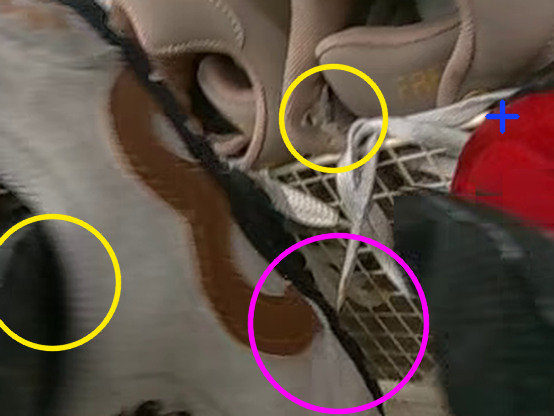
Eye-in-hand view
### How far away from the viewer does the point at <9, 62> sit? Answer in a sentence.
The z-distance from the camera to the point at <9, 62> is 86mm.

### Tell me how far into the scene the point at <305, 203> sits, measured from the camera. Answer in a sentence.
The range from the camera to the point at <305, 203> is 271mm.

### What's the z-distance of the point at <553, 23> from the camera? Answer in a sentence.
The estimated depth of the point at <553, 23> from the camera is 175mm.

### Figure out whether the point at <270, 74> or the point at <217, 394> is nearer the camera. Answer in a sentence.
Looking at the point at <217, 394> and the point at <270, 74>, the camera sits closer to the point at <217, 394>.

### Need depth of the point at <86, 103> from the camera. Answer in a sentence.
The depth of the point at <86, 103> is 90mm.

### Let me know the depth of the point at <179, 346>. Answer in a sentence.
The distance between the lens and the point at <179, 346> is 93mm.

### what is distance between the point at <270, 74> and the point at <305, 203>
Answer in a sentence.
The 3D distance between the point at <270, 74> and the point at <305, 203> comes to 56mm.

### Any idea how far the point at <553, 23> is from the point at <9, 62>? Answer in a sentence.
Between the point at <553, 23> and the point at <9, 62>, the distance is 140mm.

